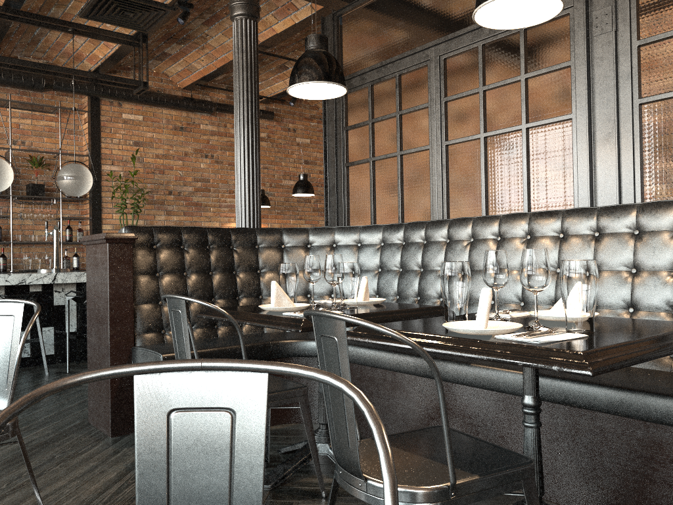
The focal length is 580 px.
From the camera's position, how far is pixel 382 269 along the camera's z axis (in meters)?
3.81

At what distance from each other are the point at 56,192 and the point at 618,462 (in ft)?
24.7

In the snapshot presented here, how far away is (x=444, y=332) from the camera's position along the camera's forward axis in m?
1.73

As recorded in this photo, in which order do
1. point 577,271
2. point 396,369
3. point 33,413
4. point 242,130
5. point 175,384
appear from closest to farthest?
1. point 175,384
2. point 577,271
3. point 396,369
4. point 33,413
5. point 242,130

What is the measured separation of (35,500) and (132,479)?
1.30 ft

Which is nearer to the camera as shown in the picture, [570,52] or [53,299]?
[570,52]

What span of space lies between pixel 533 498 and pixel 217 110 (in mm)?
7946

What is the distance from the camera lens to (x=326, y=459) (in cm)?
286

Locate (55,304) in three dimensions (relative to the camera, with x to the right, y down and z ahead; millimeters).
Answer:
(-2763, 507, 5732)

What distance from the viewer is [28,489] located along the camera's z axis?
2547mm

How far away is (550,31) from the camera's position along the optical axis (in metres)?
3.41

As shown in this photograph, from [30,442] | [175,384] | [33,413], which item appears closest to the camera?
[175,384]

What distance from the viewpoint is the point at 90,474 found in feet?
8.90

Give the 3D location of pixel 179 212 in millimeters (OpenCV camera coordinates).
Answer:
(-2262, -571, 8376)

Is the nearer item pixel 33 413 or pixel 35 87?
pixel 33 413

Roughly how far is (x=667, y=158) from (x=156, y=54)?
653 cm

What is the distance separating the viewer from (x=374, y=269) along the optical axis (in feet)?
12.6

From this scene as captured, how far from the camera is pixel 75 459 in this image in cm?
293

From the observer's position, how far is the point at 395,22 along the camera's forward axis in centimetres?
441

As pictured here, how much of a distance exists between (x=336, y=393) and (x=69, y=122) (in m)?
7.67

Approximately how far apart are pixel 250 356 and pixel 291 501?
1098 mm

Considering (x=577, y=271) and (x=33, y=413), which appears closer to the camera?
(x=577, y=271)

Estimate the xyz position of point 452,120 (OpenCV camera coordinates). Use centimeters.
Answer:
(79, -90, 399)
